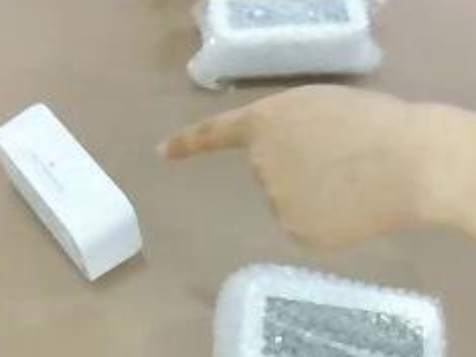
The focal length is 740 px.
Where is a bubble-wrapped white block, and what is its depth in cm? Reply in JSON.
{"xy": [308, 345], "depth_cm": 45.8}
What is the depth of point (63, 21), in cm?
70.3
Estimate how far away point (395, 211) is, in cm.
36.2
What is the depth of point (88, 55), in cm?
67.8
